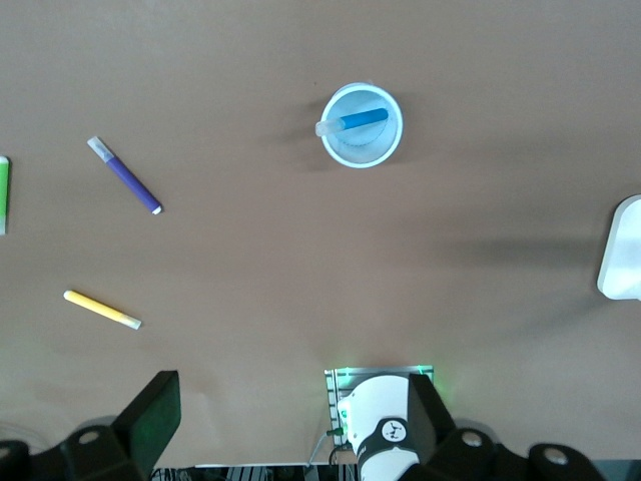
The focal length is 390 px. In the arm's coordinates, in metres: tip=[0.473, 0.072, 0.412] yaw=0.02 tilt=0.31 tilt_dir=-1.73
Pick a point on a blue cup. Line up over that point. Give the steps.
Blue cup: at (373, 154)
Going straight down, the gripper lands at: (327, 163)
Offset right in the image ≈ 0.057 m
Offset up in the image ≈ 0.024 m
Image right, in the arm's axes = (cos(yaw), sin(yaw)) = (cos(0.02), sin(0.02)) = (1.000, 0.020)
Image up, in the arm's axes = (-sin(yaw), cos(yaw)) = (-0.020, 1.000)
Move = offset right · image right + offset up · image up = 0.057 · (1.000, 0.020) + 0.024 · (-0.020, 1.000) = (0.057, 0.025) m
New position = tip + move = (0.473, 0.072) + (0.057, 0.025) = (0.530, 0.097) m
Length of the move = √(0.057² + 0.025²) = 0.062 m
Lined up to begin with (within 0.02 m)? 0.062 ≥ 0.02, so no
